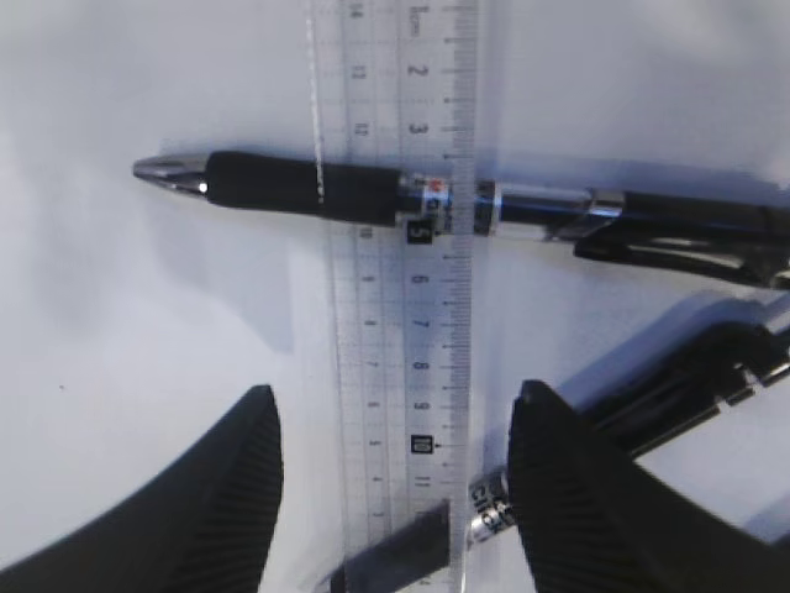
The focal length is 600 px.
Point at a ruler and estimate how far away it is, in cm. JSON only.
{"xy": [393, 61], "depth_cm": 11.8}
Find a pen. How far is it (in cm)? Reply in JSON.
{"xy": [728, 241], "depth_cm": 11.7}
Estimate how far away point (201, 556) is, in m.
0.074
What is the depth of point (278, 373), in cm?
14.7
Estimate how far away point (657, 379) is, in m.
0.132
